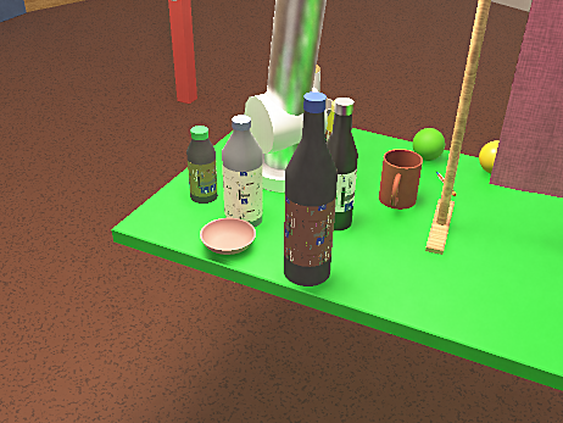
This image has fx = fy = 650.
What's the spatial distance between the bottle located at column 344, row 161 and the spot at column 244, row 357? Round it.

It's about 88cm.

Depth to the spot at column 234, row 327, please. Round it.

Estimated at 186cm.

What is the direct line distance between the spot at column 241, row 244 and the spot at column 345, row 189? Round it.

It comes to 20cm.

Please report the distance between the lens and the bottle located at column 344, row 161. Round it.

105cm, roughly.

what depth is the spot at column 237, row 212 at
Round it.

That's 111cm.

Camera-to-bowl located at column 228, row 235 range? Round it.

The bowl located at column 228, row 235 sits about 111cm away.

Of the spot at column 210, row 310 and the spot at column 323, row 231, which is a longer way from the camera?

The spot at column 210, row 310 sits farther back.

